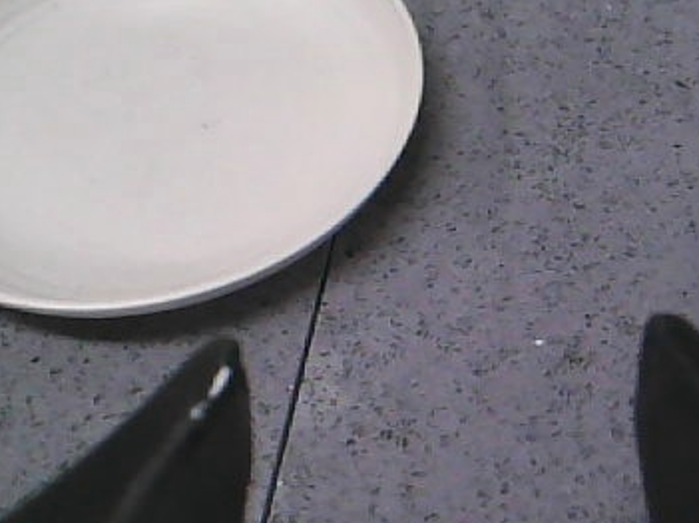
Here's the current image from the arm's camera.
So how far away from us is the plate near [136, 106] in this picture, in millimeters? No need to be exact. 377 mm.
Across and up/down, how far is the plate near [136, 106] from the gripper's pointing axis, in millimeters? Left by 116 mm, then down by 51 mm.
